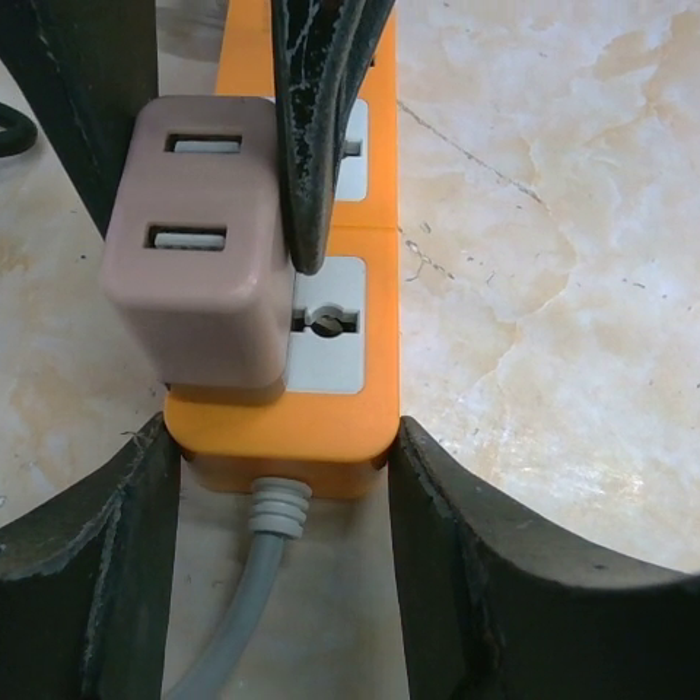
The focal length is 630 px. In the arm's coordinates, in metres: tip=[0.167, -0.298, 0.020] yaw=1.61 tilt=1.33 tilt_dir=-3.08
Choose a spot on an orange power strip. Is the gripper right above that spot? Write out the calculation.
Orange power strip: at (312, 438)
Going straight down, the gripper lands at: (285, 431)
Error right in the picture ≈ 0.007 m
Error up in the picture ≈ -0.009 m
Picture right, in the arm's axes = (cos(yaw), sin(yaw)) = (cos(1.61), sin(1.61)) = (-0.039, 0.999)
Picture up, in the arm's axes = (-sin(yaw), cos(yaw)) = (-0.999, -0.039)
Move = error right × picture right + error up × picture up = 0.007 × (-0.039, 0.999) + (-0.009) × (-0.999, -0.039) = (0.009, 0.007) m
Goal = tip + move = (0.167, -0.298) + (0.009, 0.007) = (0.176, -0.291) m
Distance to move = √(0.009² + 0.007²) = 0.011 m
Lined up (within 0.02 m)? 0.011 < 0.02, so yes
